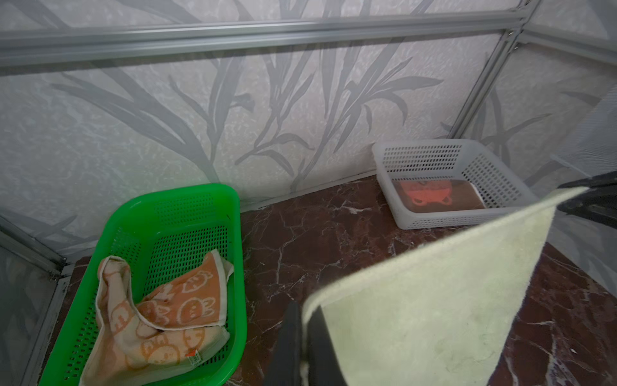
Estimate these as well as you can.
> Depth reading at pixel (455, 293) (centimeters)? Round it.
15
> Find the distance between pixel (364, 147) and the camera. (Unit: centimeters) Round it.
67
> Let me check the distance from pixel (451, 277) to pixel (538, 183). (Unit: centimeters) Round it.
72
> what depth is pixel (319, 349) at
(Unit: centimeters) Round it.
7
> Find the distance between pixel (364, 147) and pixel (319, 349). (Unit: centimeters) Round it.
65
> When you look at this picture and think about how far things are from the camera, which would you say is nearer, pixel (161, 359) or pixel (451, 277)?
pixel (451, 277)
> how far away is pixel (538, 183) from the camera in this shot
(Unit: centimeters) Round it.
61
> Does pixel (313, 18) fall at a range of less than 30 centimetres from the camera?
Nope.
